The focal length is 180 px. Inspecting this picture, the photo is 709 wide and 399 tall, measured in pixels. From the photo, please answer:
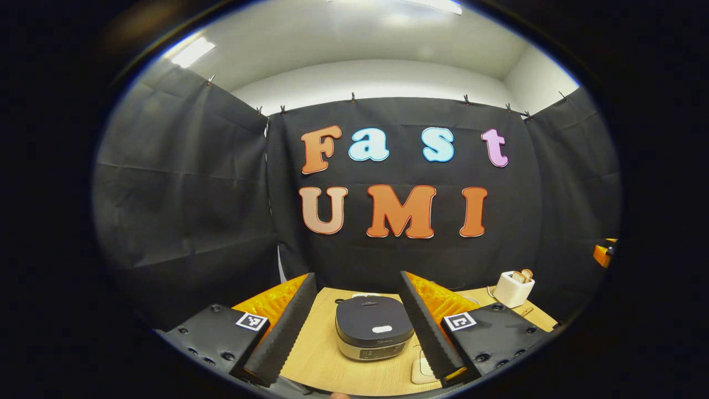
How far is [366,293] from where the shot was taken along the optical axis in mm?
878

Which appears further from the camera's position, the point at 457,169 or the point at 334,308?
the point at 457,169

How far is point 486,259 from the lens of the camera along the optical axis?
0.793 metres

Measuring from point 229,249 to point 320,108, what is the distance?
3.749 feet

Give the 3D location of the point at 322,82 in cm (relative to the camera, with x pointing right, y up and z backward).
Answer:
(-26.1, 105.9, -107.5)

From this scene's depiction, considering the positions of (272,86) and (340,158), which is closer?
(340,158)

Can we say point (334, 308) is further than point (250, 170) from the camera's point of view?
No

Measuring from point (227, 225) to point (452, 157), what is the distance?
129.3 cm

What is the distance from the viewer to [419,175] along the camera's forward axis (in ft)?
2.980

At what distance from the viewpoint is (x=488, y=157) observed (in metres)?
0.816

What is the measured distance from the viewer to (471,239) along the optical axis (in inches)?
32.59

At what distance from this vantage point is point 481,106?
824 mm

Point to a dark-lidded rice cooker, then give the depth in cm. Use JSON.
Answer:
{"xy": [373, 332], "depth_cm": 32.0}

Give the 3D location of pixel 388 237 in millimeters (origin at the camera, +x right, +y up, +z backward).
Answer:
(178, -225, -933)

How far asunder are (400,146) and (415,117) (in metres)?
0.246

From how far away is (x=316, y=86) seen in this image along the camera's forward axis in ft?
3.546

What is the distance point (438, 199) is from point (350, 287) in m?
0.791

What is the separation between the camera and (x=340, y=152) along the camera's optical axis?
1.003 m
